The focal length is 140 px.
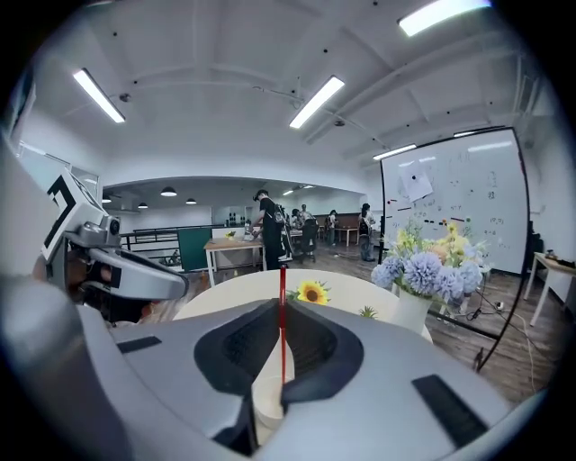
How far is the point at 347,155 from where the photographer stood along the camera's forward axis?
12.592ft

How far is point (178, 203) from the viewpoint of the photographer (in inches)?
141.50

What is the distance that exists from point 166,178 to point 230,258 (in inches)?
85.59

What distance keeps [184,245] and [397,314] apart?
3.075 meters

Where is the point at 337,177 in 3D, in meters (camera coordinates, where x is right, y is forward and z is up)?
(1.565, 3.910, 1.703)

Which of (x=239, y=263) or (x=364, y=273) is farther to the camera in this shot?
(x=239, y=263)

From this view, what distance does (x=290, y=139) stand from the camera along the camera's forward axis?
3.070 meters

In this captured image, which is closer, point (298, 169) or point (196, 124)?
point (196, 124)

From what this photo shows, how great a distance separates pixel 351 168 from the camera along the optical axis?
13.484ft

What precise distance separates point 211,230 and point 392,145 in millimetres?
5067

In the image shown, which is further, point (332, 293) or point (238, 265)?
point (238, 265)

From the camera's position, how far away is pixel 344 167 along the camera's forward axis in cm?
398.0

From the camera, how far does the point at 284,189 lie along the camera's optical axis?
5.045 m

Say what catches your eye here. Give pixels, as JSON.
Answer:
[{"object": "cup", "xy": [265, 403]}, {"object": "thin star stick", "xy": [283, 338]}]

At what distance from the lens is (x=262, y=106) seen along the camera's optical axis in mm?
2174

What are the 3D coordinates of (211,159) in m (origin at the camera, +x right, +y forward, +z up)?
(-1.547, 2.401, 1.505)

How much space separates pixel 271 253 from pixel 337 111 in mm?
3125

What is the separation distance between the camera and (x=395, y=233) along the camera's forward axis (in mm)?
1029
